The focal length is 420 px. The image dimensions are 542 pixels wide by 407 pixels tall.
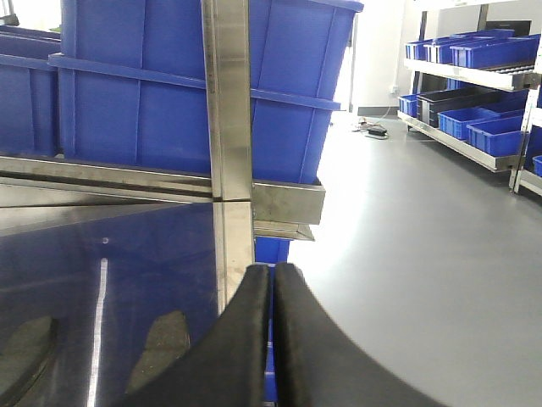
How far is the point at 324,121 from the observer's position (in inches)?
28.88

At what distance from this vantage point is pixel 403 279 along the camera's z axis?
6.536 feet

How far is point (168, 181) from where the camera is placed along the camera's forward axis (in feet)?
2.29

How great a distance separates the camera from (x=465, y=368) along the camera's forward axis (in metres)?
1.48

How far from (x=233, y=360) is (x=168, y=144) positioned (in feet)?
2.23

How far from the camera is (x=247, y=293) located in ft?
0.34

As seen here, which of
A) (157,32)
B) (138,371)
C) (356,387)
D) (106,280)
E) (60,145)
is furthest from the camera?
(60,145)

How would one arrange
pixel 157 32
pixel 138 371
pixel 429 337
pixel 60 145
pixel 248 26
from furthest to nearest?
pixel 429 337, pixel 60 145, pixel 157 32, pixel 248 26, pixel 138 371

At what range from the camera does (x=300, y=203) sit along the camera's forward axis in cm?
73.6

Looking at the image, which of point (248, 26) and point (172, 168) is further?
point (172, 168)

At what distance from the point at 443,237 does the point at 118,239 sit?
2.17 meters

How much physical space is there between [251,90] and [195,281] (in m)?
0.36

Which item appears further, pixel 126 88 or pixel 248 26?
pixel 126 88

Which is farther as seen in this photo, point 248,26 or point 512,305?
point 512,305

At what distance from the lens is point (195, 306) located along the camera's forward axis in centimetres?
40.1

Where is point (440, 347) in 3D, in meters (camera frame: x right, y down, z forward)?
(0.628, 0.577, 1.573)

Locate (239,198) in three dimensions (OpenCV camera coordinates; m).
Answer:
(-0.050, 0.012, 0.663)

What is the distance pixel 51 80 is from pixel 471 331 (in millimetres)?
1650

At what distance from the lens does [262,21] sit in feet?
2.13

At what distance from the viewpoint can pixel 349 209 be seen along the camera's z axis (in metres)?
2.73

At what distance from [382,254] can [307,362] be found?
222.6 cm

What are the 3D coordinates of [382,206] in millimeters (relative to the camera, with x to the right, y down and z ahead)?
(730, 100, 2766)

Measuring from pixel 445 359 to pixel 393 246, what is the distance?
0.82m
